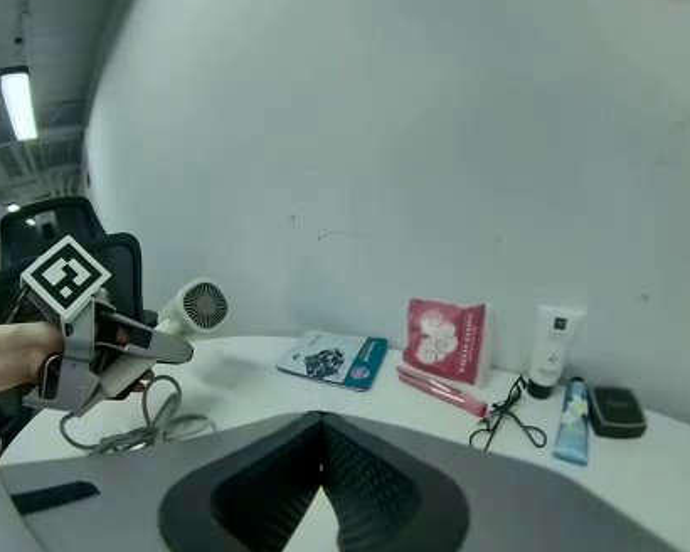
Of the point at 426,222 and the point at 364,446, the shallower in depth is the point at 364,446.
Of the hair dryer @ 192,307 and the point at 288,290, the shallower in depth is the hair dryer @ 192,307.
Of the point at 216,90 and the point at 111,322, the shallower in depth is the point at 111,322.
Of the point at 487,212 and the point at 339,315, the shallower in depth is the point at 487,212.
